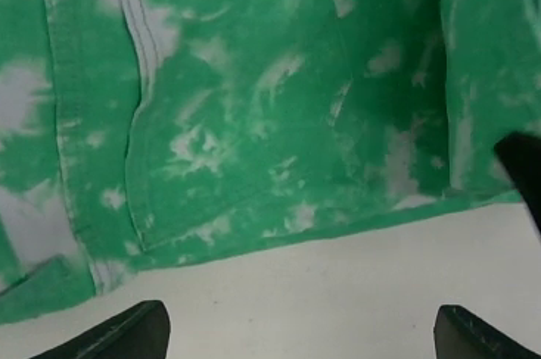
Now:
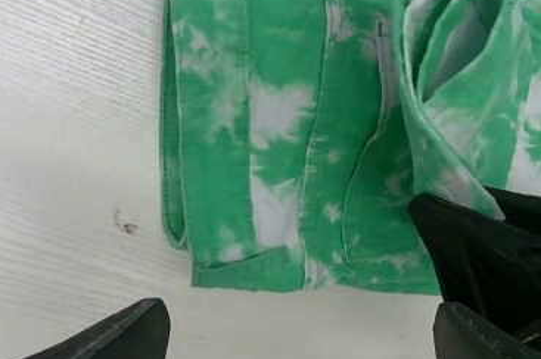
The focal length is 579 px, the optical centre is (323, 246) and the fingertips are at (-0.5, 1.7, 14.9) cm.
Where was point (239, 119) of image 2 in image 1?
out of view
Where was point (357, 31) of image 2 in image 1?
out of view
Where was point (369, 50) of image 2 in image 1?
[109, 0]
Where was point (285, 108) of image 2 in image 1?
[12, 94]
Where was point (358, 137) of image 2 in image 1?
[122, 110]
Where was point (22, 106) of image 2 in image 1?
out of view
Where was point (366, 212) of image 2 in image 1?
[156, 187]
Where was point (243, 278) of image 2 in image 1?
[15, 310]
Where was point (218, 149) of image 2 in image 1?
out of view
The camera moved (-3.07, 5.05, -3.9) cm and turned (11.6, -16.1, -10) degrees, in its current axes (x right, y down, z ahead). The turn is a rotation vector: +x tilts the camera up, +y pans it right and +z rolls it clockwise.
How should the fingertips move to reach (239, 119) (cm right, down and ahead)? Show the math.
In image 1: out of view, so can't triangulate
Depth ~ 32.4 cm
Right of the camera = (x - centre x) * depth / focal length = (239 - 323) * 32.4 / 579 = -4.7 cm
Down from the camera = (y - centre y) * depth / focal length = (119 - 246) * 32.4 / 579 = -7.1 cm
From the fingertips = (right, down, depth) - fingertips = (-4.7, -7.1, 32.4) - (-0.5, 1.7, 14.9) = (-4.2, -8.8, 17.5) cm
Between the fingers? no
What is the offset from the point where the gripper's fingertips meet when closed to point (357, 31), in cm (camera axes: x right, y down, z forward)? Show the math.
In image 1: out of view, so can't triangulate
Depth ~ 34.1 cm
Right of the camera = (x - centre x) * depth / focal length = (357 - 323) * 34.1 / 579 = 2.0 cm
Down from the camera = (y - centre y) * depth / focal length = (31 - 246) * 34.1 / 579 = -12.7 cm
From the fingertips = (right, down, depth) - fingertips = (2.0, -12.7, 34.1) - (-0.5, 1.7, 14.9) = (2.5, -14.4, 19.2) cm
Between the fingers? no
